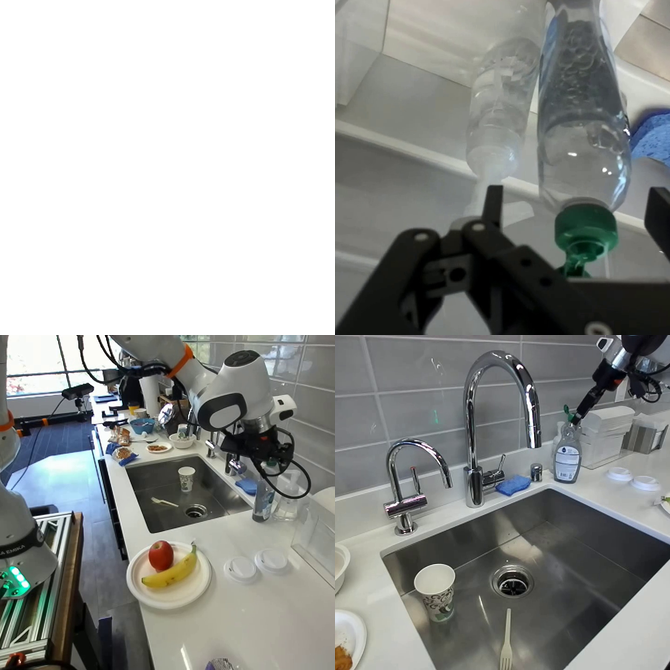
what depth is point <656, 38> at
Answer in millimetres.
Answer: Point <656, 38> sits about 489 millimetres away.
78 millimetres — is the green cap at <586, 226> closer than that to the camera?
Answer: No.
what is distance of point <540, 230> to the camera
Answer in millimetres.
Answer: 320 millimetres or so.
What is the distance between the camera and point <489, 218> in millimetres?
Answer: 126 millimetres.
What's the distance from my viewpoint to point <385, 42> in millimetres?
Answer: Approximately 343 millimetres.
